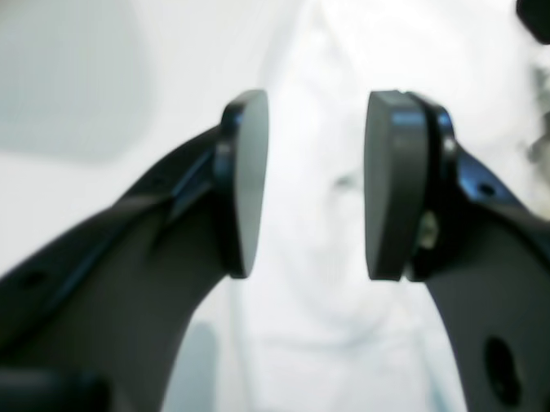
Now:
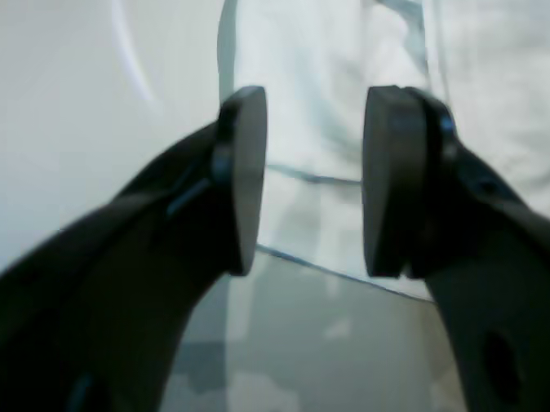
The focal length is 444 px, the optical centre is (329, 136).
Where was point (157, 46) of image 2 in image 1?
hidden
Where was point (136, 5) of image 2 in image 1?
hidden
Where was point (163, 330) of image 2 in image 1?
on the gripper
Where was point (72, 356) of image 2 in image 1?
on the gripper
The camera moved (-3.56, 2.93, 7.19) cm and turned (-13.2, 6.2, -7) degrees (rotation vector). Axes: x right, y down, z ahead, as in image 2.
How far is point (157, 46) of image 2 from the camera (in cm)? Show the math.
Same point in image 1: hidden, so can't triangulate
Depth ≈ 20.8 cm
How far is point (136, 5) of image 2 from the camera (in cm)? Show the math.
Same point in image 1: hidden, so can't triangulate
Depth ≈ 20.8 cm
